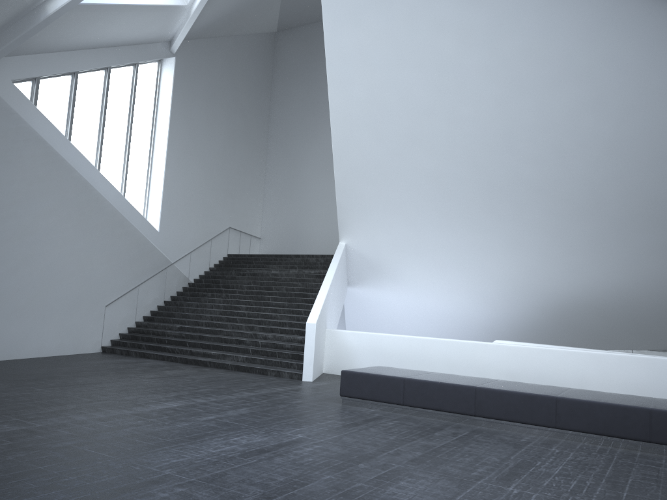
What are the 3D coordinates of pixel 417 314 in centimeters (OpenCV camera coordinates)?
(278, 214, 1905)

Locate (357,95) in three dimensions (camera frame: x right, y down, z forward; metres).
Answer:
(0.58, -3.69, 13.77)

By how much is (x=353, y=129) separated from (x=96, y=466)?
11.0 m

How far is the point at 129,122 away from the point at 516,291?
12445 mm

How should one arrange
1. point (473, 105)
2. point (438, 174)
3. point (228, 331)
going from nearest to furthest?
point (473, 105)
point (438, 174)
point (228, 331)

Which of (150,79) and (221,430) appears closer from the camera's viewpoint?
(221,430)

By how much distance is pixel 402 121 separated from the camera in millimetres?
13565

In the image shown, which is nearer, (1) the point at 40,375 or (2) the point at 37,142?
(1) the point at 40,375

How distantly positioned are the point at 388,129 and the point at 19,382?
30.9 ft

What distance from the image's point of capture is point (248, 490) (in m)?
4.90

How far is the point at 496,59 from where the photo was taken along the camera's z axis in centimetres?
1117

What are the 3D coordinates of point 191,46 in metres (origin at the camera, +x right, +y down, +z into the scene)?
(-4.94, -7.10, 20.16)

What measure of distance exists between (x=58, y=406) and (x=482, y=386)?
19.9ft

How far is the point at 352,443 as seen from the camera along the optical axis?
6.88 m

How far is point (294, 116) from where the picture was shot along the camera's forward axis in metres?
26.8

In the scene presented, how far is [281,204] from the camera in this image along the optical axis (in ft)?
87.0

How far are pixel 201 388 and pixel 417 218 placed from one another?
25.6 ft

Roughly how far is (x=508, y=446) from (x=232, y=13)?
686 inches

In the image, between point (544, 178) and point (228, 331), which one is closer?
point (544, 178)

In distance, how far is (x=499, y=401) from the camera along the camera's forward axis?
8.40 meters

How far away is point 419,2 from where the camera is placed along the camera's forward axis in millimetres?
11223

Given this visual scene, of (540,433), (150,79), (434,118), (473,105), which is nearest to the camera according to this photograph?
(540,433)

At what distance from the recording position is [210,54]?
21.5m
